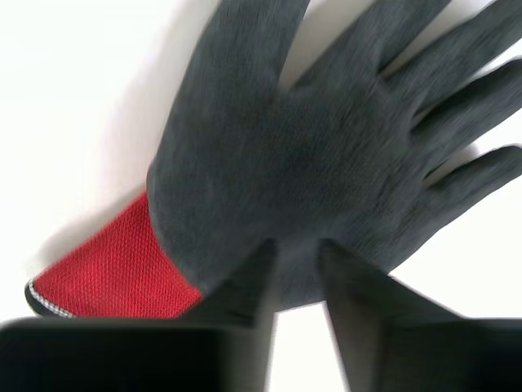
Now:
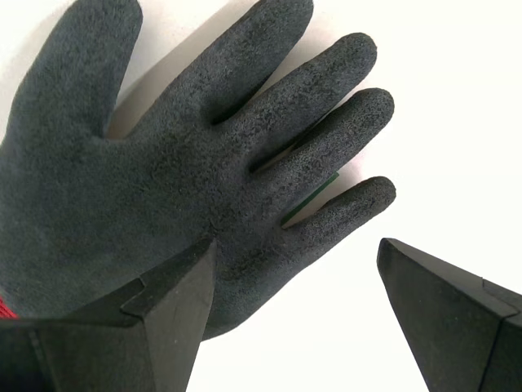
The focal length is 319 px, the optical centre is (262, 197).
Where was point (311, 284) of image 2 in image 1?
[437, 243]
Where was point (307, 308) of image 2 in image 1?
[430, 266]
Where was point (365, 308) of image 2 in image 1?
[484, 267]
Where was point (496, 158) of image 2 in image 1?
out of view
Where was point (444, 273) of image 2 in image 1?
on the gripper
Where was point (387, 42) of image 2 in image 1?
out of view
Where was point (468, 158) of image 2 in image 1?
out of view
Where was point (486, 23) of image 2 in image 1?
out of view
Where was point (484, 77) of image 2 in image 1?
out of view
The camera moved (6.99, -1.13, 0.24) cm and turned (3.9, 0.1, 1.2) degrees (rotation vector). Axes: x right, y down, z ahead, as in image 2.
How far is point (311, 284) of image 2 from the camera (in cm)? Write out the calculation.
Match in image 1: (437, 243)
Lens distortion: small
With the camera's turn undone = (437, 243) rotated by (-3.9, -0.1, -1.2) degrees = (440, 262)
Shift in x = 440 - 311 = 129 px
Pixels from centre = 440 - 262 = 178 px
Depth = (focal length * move right - pixels from centre * move ahead) / shift = (319 * 6.99 - 178 * 0.24) / 129 = (2229.81 - 42.72) / 129 = 2187.09 / 129 = 17.0 cm
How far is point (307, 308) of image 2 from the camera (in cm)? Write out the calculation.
Match in image 1: (430, 266)
Lens distortion: small
With the camera's turn undone = (430, 266) rotated by (-3.9, -0.1, -1.2) degrees = (434, 285)
Shift in x = 434 - 307 = 127 px
Pixels from centre = 434 - 262 = 172 px
Depth = (focal length * move right - pixels from centre * move ahead) / shift = (319 * 6.99 - 172 * 0.24) / 127 = (2229.81 - 41.28) / 127 = 2188.53 / 127 = 17.2 cm
